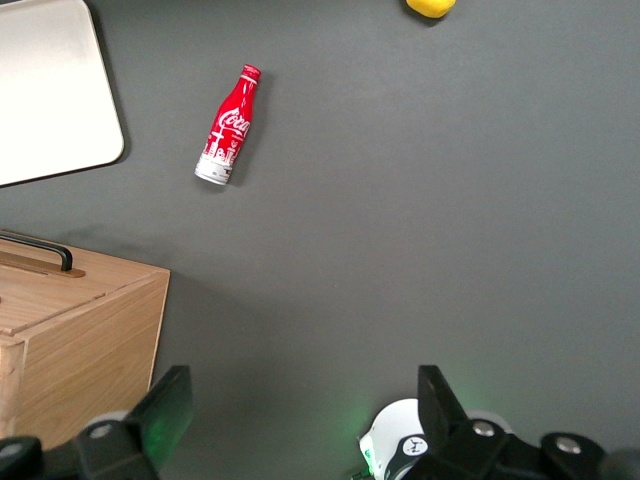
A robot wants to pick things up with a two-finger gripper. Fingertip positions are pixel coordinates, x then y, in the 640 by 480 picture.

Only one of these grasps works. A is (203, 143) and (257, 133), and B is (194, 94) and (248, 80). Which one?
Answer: A

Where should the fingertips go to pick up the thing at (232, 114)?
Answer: [[213, 117], [253, 134]]

